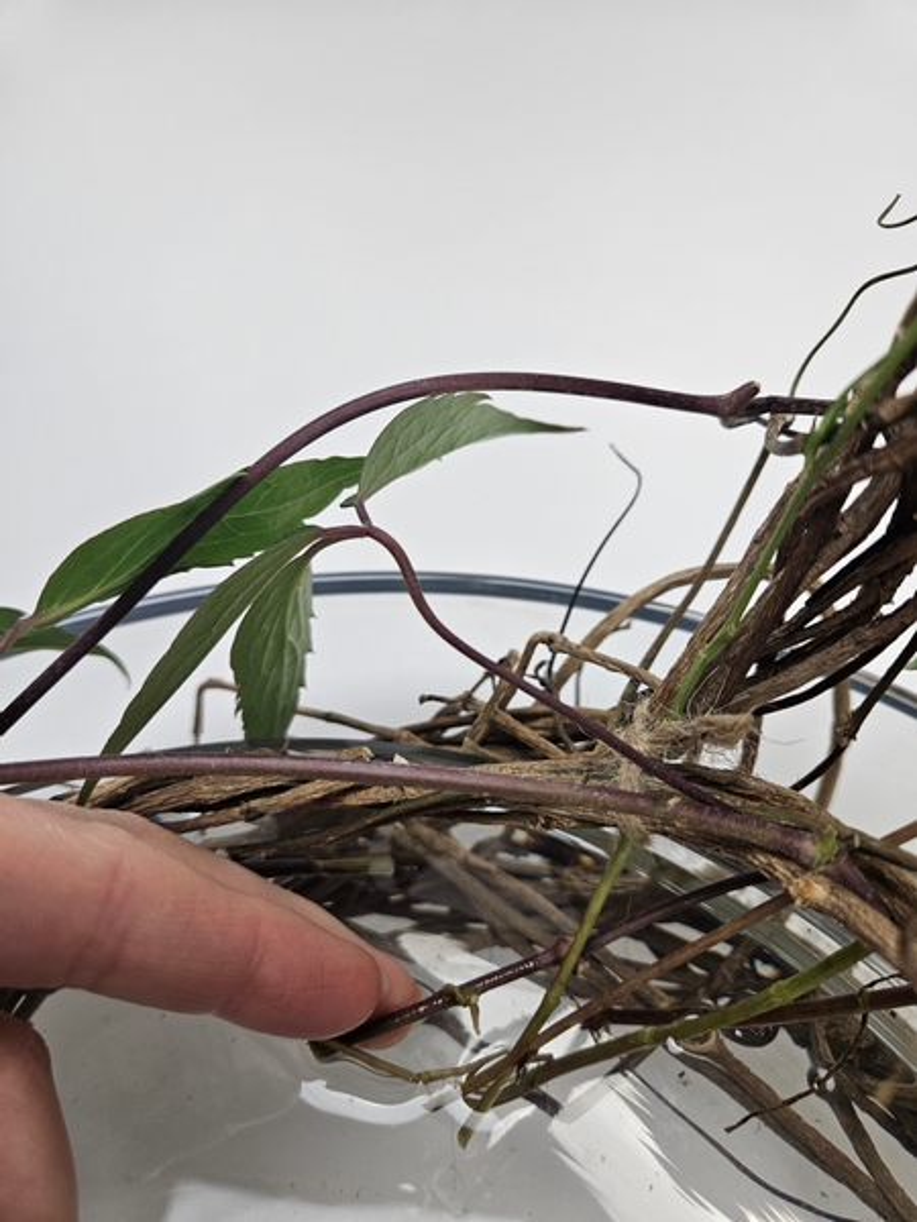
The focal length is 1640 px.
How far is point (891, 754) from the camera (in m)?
0.367
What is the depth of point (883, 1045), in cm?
31.3
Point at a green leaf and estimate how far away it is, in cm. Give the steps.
Position in the image: (214, 548)
Endpoints: (39, 597), (361, 463)
Size in the image = sqrt((361 - 39)^2 + (597 - 463)^2) = 349 px
Real size ≈ 5.8 cm
Distance from the camera = focal length * real size / size in the image = 1640 * 5.8 / 349 = 27.3 cm
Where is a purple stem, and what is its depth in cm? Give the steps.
Position in the image: (547, 960)
Endpoints: (343, 1041), (759, 874)
Size in the image = sqrt((759 - 343)^2 + (1041 - 874)^2) = 448 px
Real size ≈ 7.7 cm
Distance from the camera = focal length * real size / size in the image = 1640 * 7.7 / 448 = 28.2 cm
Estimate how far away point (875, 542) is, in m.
0.229
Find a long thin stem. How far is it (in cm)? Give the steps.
Position in the image: (689, 1027)
Endpoints: (498, 1100), (865, 954)
Size in the image = sqrt((865 - 498)^2 + (1100 - 954)^2) = 395 px
Real size ≈ 6.0 cm
Distance from the camera = focal length * real size / size in the image = 1640 * 6.0 / 395 = 24.9 cm
